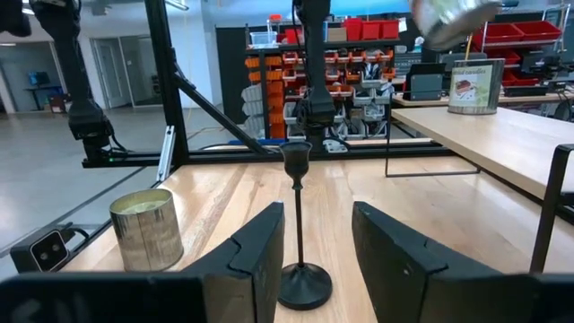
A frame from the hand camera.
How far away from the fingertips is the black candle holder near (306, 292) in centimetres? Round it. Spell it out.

twenty-three centimetres

